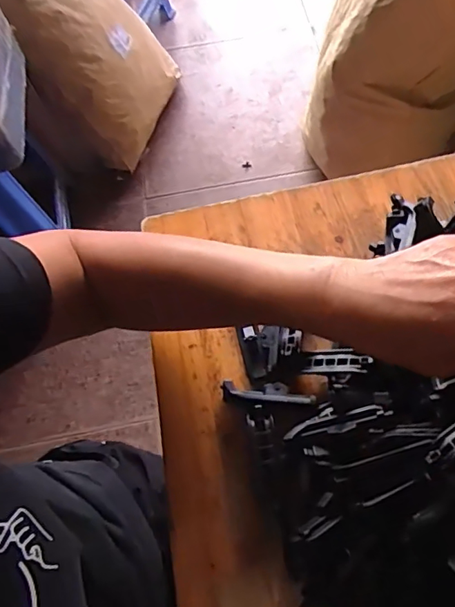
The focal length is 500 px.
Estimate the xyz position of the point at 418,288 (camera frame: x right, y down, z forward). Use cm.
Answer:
(10.0, -0.8, 25.5)

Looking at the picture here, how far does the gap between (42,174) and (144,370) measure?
0.490 metres

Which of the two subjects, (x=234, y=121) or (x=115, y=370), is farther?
(x=234, y=121)

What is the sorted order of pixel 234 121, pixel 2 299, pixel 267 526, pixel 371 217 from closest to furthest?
pixel 2 299 < pixel 267 526 < pixel 371 217 < pixel 234 121

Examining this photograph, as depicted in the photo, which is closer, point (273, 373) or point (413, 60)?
point (273, 373)

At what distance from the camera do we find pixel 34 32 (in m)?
1.041

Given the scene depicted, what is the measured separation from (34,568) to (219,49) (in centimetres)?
160.1

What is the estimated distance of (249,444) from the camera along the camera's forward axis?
368mm

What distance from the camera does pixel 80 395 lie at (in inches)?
46.65

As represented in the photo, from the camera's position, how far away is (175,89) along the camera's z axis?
1438 millimetres

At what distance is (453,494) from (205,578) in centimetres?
16.8

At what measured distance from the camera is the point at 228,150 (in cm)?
137.4

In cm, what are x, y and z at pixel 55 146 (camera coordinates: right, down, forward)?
(-44.1, -40.8, 130.8)

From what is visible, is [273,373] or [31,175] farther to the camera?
[31,175]

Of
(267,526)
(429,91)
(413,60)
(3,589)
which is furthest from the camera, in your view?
(429,91)

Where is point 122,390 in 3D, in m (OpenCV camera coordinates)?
(-0.230, 0.189, 1.168)

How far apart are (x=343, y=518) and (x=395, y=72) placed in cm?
86.4

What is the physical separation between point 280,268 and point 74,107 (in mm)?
1077

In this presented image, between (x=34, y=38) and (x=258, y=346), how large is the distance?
98.7cm

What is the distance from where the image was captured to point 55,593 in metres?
0.264

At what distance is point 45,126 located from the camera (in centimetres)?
125.4

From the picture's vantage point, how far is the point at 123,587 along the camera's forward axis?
395 millimetres

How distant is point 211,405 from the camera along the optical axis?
1.278 feet
